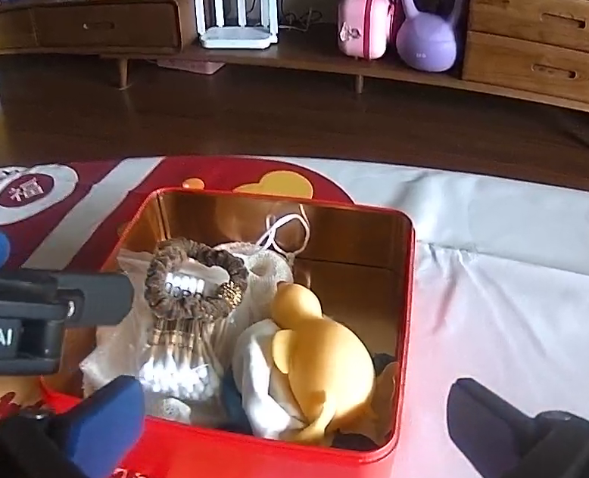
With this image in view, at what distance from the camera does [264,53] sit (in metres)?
1.628

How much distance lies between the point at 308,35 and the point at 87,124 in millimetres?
739

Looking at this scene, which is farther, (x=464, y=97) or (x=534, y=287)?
(x=464, y=97)

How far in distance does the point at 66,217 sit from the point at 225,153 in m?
1.044

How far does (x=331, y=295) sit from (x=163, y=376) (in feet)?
0.482

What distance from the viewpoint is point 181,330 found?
0.286m

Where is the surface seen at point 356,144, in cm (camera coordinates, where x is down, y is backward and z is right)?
(-25.4, -149.4, 16.5)

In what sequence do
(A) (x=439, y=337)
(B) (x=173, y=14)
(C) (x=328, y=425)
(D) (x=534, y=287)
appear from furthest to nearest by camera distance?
(B) (x=173, y=14) → (D) (x=534, y=287) → (A) (x=439, y=337) → (C) (x=328, y=425)

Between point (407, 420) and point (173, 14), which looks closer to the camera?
point (407, 420)

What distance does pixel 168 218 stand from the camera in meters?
0.395

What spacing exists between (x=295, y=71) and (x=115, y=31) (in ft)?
1.990

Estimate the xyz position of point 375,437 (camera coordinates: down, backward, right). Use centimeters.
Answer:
(9.1, -24.6, 3.7)

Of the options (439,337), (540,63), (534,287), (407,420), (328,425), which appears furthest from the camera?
(540,63)

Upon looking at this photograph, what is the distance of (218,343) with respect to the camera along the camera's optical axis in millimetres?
289

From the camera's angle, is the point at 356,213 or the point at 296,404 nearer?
the point at 296,404

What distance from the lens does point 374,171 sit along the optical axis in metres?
0.503

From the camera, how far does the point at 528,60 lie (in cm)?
134.3

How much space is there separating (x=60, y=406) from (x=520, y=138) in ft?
4.960

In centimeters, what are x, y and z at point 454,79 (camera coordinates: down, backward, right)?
(-43.5, -144.8, 43.2)

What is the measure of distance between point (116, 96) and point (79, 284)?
1.759 meters

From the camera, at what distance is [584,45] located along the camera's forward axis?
4.136 ft

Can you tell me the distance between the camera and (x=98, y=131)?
1.590 metres

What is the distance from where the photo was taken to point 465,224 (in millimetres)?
441
